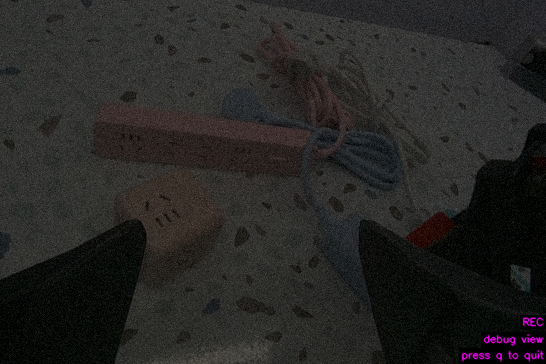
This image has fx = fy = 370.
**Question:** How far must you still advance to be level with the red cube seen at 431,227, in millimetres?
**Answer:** 67

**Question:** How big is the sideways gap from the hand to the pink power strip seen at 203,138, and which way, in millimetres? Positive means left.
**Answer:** 49

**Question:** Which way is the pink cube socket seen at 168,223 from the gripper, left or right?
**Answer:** left

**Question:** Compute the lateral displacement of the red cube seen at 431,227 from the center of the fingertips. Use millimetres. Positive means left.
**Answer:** -127

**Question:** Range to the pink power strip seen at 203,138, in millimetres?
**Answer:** 318

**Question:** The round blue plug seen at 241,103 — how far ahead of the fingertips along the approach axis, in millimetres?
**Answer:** 219

